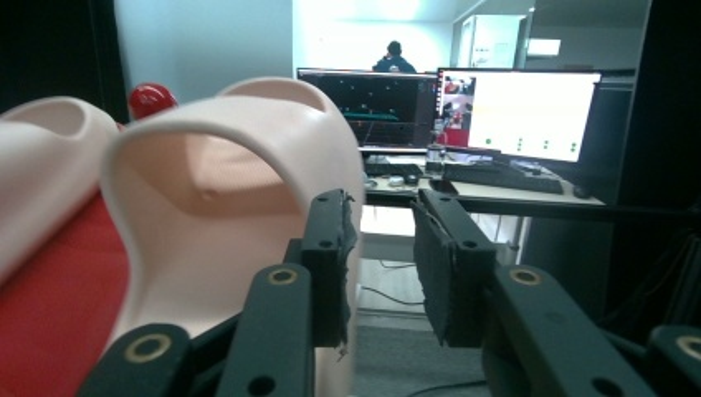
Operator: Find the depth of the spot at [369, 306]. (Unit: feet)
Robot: 6.0 ft
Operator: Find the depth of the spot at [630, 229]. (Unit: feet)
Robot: 3.9 ft
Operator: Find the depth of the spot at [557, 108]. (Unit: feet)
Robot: 4.6 ft
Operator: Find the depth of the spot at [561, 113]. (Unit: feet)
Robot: 4.6 ft
